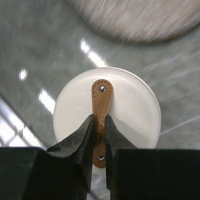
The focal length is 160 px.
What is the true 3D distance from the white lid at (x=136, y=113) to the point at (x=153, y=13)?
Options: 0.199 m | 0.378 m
0.199 m
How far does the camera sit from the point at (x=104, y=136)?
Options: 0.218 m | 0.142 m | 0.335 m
0.142 m
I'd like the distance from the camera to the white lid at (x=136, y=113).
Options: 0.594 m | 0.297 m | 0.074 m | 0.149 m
0.149 m
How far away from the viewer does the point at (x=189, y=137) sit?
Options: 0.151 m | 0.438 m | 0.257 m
0.257 m
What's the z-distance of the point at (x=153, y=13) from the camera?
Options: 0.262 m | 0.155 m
0.262 m
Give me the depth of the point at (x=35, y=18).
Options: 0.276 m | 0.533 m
0.276 m
